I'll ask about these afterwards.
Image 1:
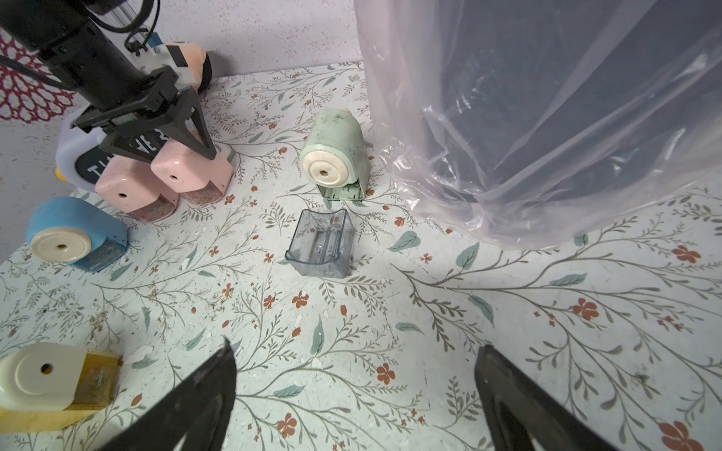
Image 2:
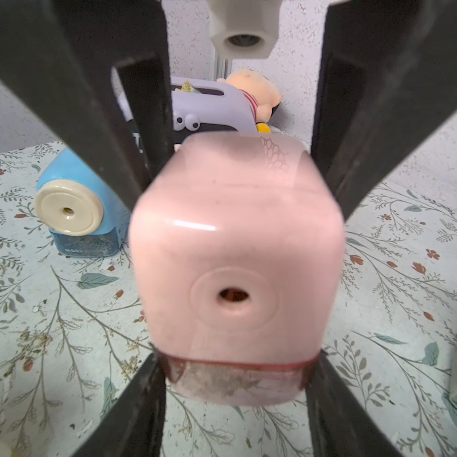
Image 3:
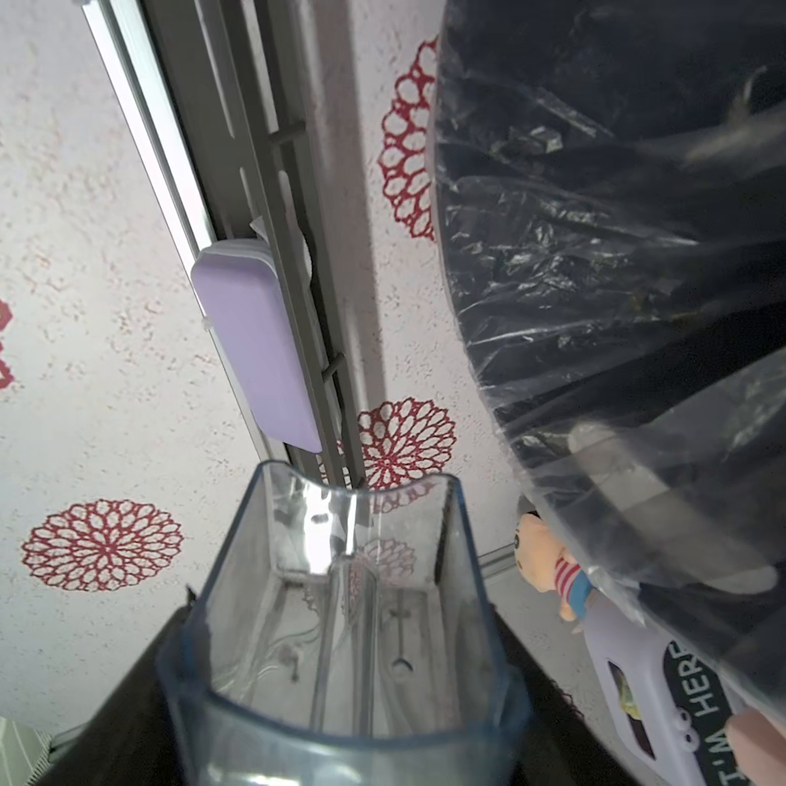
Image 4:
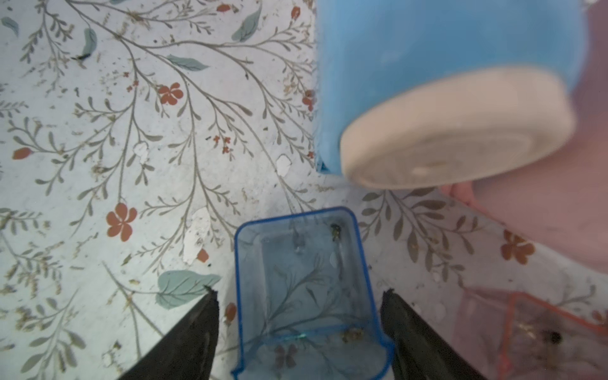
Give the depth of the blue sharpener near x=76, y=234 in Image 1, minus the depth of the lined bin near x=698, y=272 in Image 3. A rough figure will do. 134 millimeters
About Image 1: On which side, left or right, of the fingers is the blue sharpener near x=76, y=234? Left
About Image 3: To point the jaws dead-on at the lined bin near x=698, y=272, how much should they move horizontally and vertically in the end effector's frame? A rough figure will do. Right: 144 millimeters; up: 47 millimeters
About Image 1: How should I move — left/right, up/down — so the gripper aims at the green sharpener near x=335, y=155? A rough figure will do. Left: 23 millimeters; up: 32 millimeters
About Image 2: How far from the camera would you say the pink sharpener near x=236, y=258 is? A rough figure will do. 55 millimeters
